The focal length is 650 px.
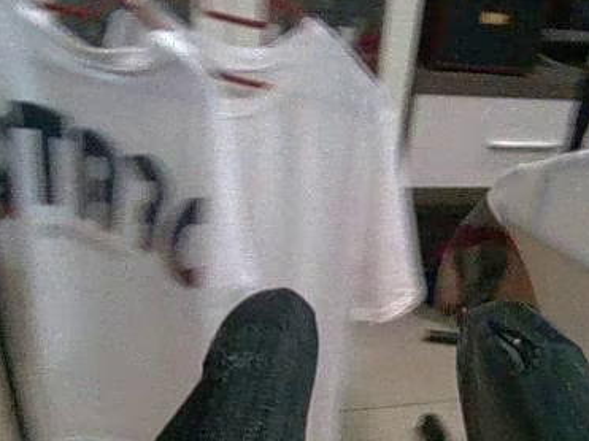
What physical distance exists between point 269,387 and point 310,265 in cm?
57.6

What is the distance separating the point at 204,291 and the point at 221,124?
0.478 ft

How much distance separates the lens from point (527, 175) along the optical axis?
39.8cm

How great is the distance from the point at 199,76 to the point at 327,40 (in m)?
0.12

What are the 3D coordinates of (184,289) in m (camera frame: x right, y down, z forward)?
(-0.098, 0.064, 0.590)

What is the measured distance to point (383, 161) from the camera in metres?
0.58

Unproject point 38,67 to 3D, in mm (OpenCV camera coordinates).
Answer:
(-219, -130, 585)

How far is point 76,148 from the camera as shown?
0.61 metres

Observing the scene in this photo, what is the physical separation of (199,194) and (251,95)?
4.75 inches

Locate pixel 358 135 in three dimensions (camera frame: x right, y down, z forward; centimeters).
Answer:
(5.7, -7.4, 57.8)

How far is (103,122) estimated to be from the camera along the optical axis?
22.69 inches

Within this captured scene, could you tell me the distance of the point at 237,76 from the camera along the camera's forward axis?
61.4cm

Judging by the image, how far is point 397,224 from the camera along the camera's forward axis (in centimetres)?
60.5

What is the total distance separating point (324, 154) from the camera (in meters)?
0.60

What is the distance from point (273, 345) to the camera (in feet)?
0.27

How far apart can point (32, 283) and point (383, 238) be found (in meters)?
0.37

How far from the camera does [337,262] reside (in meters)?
0.64

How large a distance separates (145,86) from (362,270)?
259 millimetres
